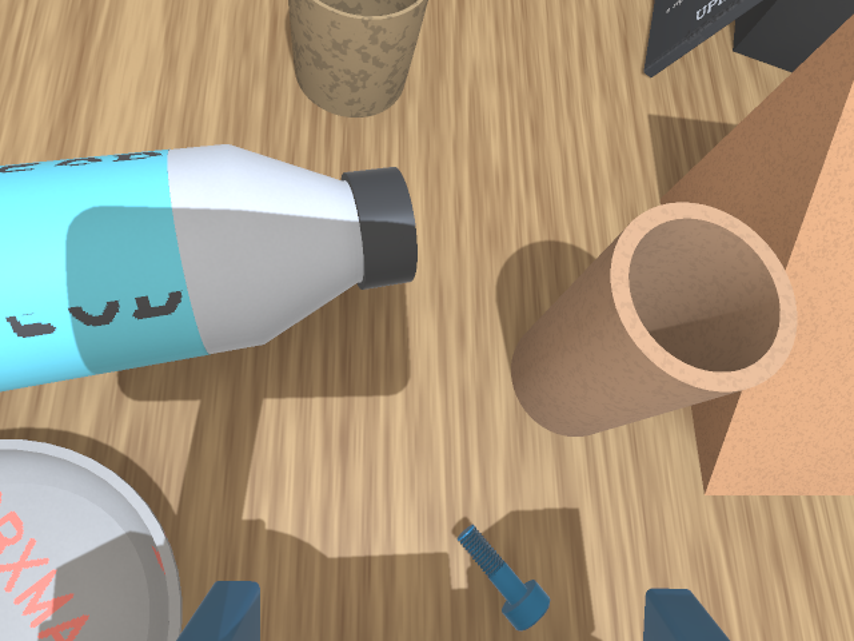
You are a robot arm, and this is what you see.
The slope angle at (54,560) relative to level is 0 deg.
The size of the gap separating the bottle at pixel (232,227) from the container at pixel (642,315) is 3.5 cm.
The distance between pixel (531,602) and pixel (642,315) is 7.8 cm.
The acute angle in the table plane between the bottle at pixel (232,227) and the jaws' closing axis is 15 deg.
